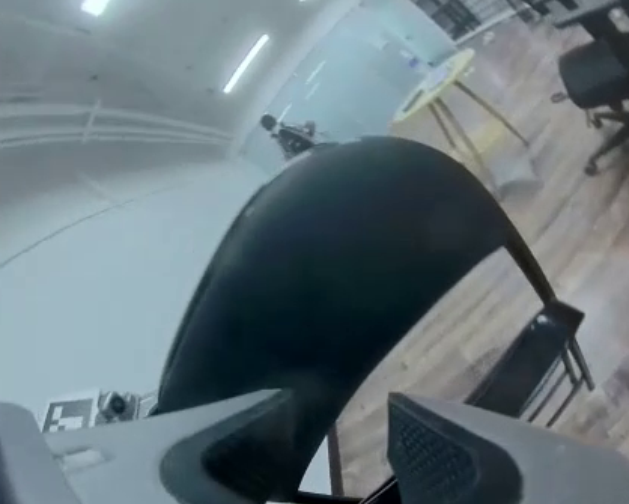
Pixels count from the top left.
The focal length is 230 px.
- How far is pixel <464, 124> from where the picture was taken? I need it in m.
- Approximately 1.846 m
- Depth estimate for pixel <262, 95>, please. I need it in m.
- Approximately 4.142 m
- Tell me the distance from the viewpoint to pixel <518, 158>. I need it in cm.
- Approximately 106.2 cm
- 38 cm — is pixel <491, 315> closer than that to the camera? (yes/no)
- No
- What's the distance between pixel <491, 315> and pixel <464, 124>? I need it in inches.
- Approximately 79.5 in
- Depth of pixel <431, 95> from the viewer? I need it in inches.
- Approximately 34.3 in
